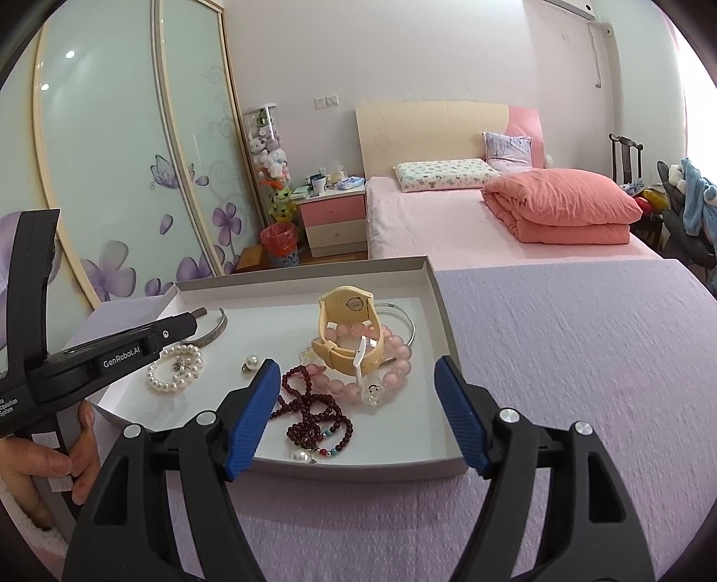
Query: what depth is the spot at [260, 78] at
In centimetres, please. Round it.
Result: ~154 cm
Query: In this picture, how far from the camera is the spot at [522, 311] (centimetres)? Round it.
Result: ~24 cm
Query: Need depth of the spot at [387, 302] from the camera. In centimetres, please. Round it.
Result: ~28 cm
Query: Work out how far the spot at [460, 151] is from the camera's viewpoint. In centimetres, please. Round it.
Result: ~177 cm
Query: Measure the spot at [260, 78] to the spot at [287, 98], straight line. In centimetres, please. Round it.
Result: ~30 cm
